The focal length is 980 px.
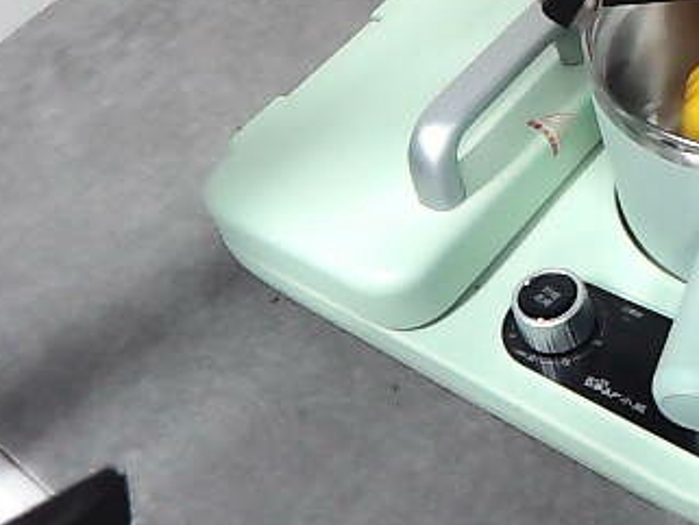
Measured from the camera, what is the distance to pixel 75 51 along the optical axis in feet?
2.861

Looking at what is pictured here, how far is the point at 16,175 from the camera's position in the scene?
77.4cm

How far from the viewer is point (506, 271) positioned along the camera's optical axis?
456 mm

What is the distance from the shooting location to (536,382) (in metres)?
0.407

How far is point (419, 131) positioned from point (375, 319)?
8.9 cm

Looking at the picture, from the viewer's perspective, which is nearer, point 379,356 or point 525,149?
point 525,149

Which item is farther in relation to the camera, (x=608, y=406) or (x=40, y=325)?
(x=40, y=325)

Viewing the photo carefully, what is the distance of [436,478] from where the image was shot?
461 millimetres

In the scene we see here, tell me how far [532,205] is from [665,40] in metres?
0.098

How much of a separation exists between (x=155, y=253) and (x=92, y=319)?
0.056m

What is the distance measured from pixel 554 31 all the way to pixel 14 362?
38.4 centimetres

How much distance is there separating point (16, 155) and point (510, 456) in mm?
499

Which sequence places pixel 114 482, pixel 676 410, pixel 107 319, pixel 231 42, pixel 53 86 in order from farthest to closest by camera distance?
pixel 53 86 > pixel 231 42 > pixel 107 319 > pixel 676 410 > pixel 114 482

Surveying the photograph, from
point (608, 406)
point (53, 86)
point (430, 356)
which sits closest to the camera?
point (608, 406)

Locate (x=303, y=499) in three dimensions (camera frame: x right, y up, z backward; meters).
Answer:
(-0.022, -0.115, -0.483)

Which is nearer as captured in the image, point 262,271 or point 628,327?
point 628,327

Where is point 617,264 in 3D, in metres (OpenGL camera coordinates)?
(0.121, -0.001, -0.435)

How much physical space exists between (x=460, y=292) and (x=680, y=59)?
146mm

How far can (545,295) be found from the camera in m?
0.411

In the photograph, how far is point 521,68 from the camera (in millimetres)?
449

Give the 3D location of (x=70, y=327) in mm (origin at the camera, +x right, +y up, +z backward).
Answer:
(-168, -40, -634)

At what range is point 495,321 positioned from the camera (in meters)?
0.437

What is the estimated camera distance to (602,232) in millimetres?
451
